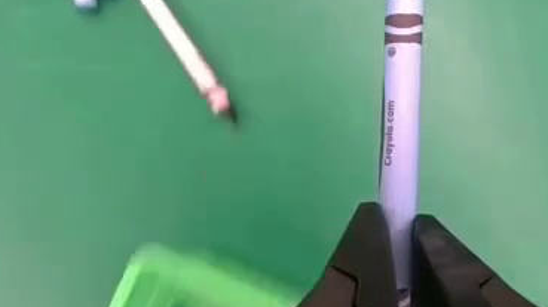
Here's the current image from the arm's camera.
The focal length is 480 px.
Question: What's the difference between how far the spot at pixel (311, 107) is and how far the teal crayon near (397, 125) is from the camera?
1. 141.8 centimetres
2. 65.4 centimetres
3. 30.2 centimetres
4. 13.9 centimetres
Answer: 4

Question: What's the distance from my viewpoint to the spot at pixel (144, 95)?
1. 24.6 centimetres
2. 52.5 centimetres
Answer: 1

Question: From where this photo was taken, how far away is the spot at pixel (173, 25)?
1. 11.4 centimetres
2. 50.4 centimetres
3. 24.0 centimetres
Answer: 3

